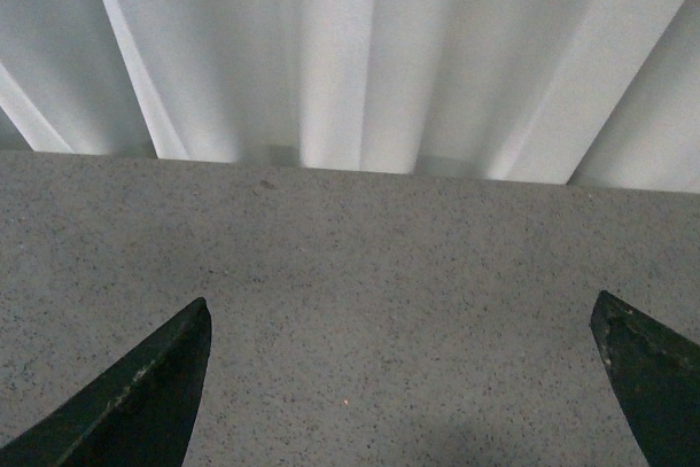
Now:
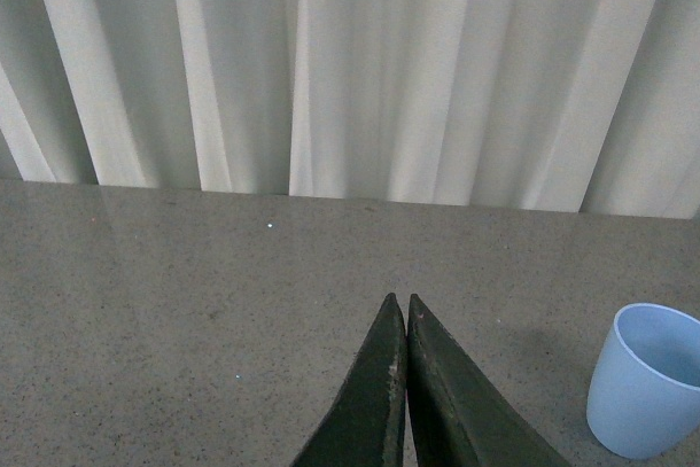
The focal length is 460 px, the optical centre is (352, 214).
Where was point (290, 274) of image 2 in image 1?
[121, 319]
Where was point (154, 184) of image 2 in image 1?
out of view
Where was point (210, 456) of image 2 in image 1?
out of view
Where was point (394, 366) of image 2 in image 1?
on the gripper
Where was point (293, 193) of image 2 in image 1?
[161, 155]
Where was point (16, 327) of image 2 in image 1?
out of view
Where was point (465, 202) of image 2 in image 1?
[405, 173]
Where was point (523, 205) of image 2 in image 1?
[489, 176]
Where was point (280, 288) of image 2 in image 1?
[98, 348]
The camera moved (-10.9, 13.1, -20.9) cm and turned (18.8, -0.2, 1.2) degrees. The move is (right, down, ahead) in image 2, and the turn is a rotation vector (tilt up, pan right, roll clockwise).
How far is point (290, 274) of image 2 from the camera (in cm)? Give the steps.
In image 1: (121, 319)
Lens distortion: small
With the camera's turn undone = (121, 319) rotated by (-18.8, 0.2, -1.2) degrees = (93, 503)
Disparity in y = 503 - 274 = 229 px
Pixels from centre = 503 - 214 = 289 px
Depth = (focal length × move down - pixels from centre × move ahead) / disparity = (460 × 13.1 - 289 × (-20.9)) / 229 = (6026 - (-6040.1)) / 229 = 12066.1 / 229 = 52.7 cm
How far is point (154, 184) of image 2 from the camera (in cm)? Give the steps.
In image 1: out of view, so can't triangulate
Depth ≈ 68.2 cm
